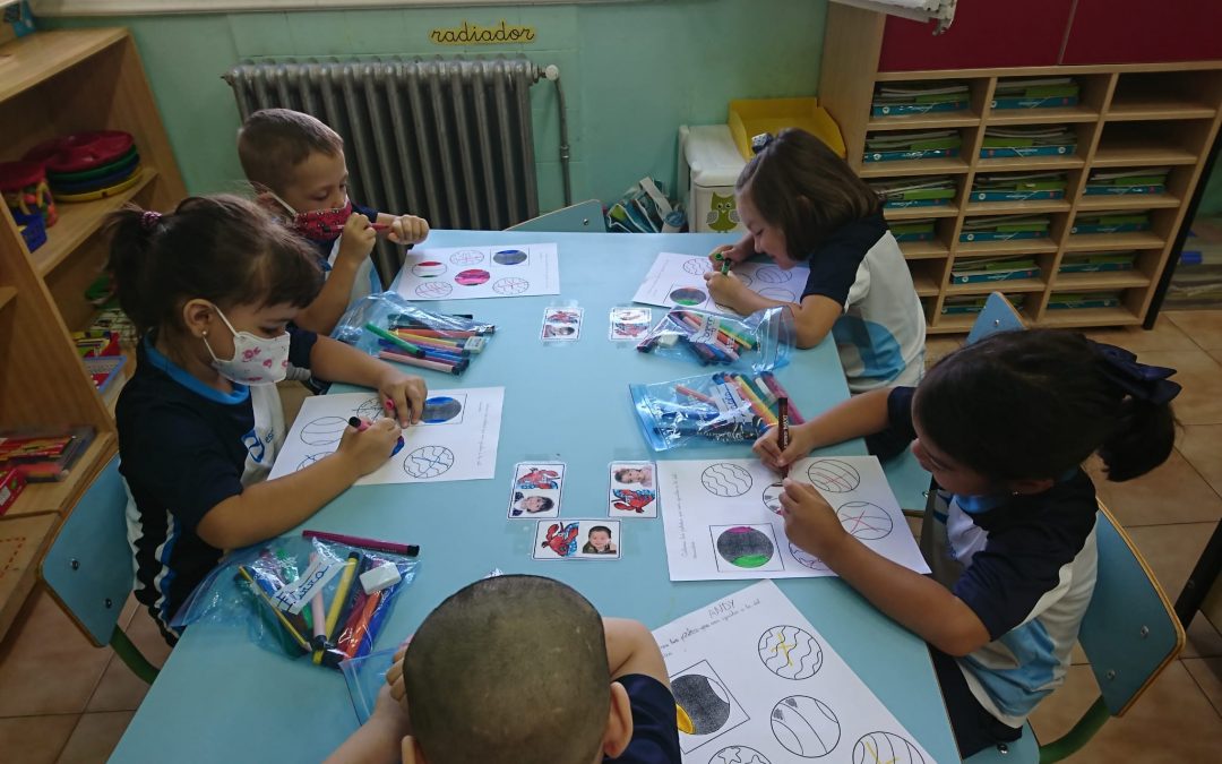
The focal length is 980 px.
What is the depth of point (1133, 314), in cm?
261.5
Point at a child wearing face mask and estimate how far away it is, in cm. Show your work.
Position in the image: (225, 391)
Endpoints: (173, 640), (229, 199)
Size in the image = sqrt((229 - 173)**2 + (640 - 199)**2) = 445 px
Real size ~ 52.8 cm
Distance = focal length * real size / size in the image = 980 * 52.8 / 445 = 116.3 cm
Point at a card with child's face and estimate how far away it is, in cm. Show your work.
Position in the image: (577, 539)
Endpoints: (535, 540), (620, 539)
Size in the image = sqrt((620 - 535)**2 + (540 - 539)**2) = 85 px
Real size ~ 9.1 cm
Distance = focal length * real size / size in the image = 980 * 9.1 / 85 = 104.9 cm
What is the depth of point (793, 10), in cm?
238.8
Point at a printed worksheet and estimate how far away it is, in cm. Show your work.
Position in the image: (772, 688)
Endpoints: (654, 632), (932, 762)
Size in the image = sqrt((932 - 654)**2 + (762 - 632)**2) = 307 px
Real size ~ 28.4 cm
Distance = focal length * real size / size in the image = 980 * 28.4 / 307 = 90.7 cm
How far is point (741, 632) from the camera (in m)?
0.962
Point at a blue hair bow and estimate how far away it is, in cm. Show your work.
Position in the image: (1136, 376)
Endpoints: (1091, 344), (1173, 397)
Size in the image = sqrt((1173 - 1091)**2 + (397 - 344)**2) = 98 px
Real size ~ 9.6 cm
Distance = focal length * real size / size in the image = 980 * 9.6 / 98 = 96.0 cm
